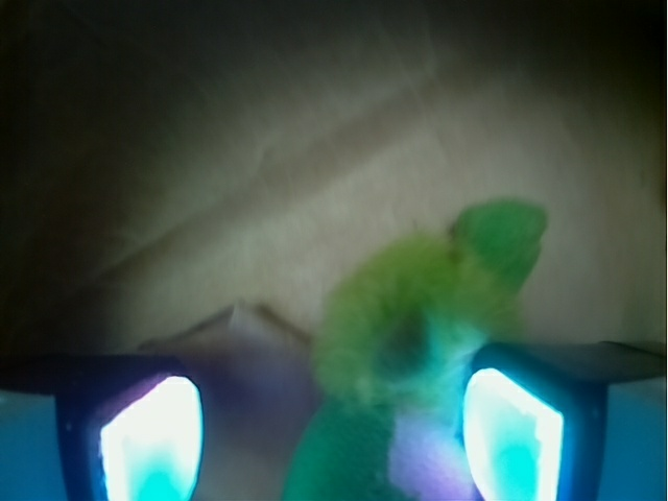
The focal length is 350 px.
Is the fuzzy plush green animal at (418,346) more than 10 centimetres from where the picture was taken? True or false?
false

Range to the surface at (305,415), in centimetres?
8.6 centimetres

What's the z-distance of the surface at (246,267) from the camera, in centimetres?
8.8 centimetres

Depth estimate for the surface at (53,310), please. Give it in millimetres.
90 millimetres

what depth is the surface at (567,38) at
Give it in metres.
0.084 metres

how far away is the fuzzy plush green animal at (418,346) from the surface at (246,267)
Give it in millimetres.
47 millimetres

